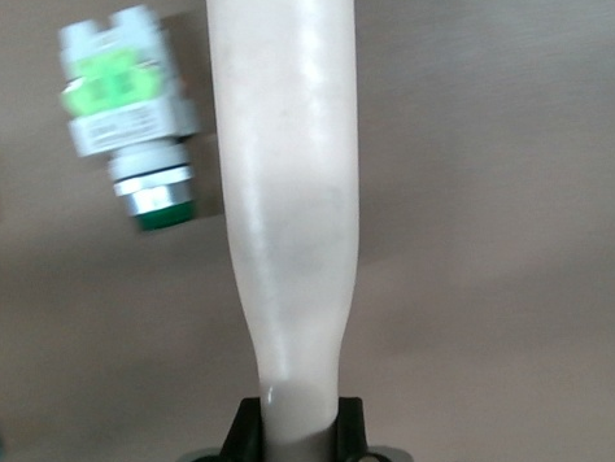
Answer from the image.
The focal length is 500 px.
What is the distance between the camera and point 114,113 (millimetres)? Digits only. 186
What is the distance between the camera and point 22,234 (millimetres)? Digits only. 226
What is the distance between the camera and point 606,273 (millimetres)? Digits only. 200
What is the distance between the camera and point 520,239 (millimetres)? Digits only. 202
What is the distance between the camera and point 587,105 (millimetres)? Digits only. 188
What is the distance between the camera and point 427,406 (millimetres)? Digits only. 222
